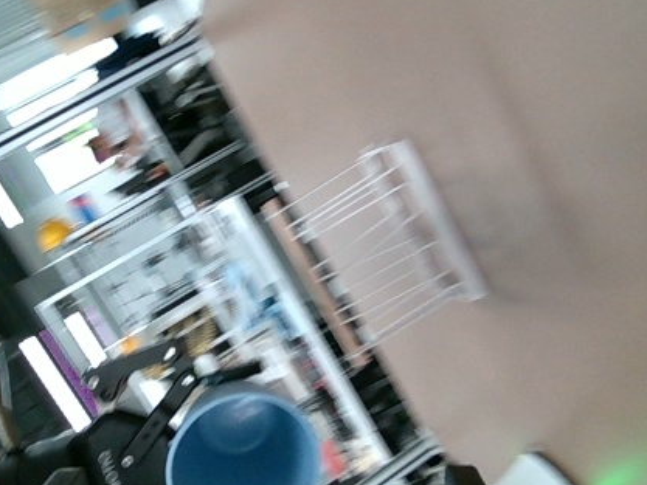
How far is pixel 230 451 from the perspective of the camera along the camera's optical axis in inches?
13.09

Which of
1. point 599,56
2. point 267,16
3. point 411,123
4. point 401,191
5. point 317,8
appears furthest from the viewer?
point 267,16

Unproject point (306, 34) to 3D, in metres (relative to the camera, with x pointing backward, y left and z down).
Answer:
(-0.852, 0.025, -0.293)

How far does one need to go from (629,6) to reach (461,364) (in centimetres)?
75.8

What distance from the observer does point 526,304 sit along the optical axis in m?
0.708

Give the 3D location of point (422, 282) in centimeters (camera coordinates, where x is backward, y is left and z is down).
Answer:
(-94.6, -15.5, 6.4)

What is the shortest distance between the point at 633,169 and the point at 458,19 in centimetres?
19.9

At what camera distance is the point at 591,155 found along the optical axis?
0.476m

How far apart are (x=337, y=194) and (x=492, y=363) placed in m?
0.408

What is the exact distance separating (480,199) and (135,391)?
1.447ft

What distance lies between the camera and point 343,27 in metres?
0.737

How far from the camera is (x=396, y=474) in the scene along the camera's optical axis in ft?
6.026

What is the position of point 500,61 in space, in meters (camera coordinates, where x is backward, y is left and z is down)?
(-0.514, -0.149, -0.153)

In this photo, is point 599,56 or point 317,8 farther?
point 317,8

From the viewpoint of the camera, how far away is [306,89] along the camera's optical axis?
97.8 cm

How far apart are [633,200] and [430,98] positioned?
0.254 m

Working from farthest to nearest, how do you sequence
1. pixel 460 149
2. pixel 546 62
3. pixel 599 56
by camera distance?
pixel 460 149 → pixel 546 62 → pixel 599 56

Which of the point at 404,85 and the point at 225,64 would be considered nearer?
the point at 404,85

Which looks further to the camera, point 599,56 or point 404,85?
point 404,85

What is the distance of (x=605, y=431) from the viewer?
70.6 centimetres

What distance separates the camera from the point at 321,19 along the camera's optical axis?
2.548ft

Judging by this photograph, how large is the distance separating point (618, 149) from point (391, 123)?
352mm

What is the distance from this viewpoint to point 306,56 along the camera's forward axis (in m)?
0.897
